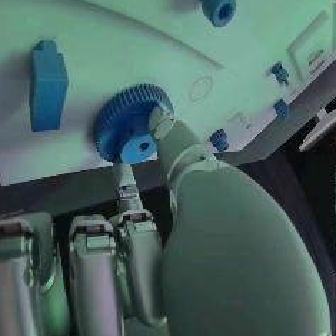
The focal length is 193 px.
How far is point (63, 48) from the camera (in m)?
0.066
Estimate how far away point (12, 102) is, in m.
0.069
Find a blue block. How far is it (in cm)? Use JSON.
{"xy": [49, 86], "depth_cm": 5.4}
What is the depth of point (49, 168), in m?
0.124
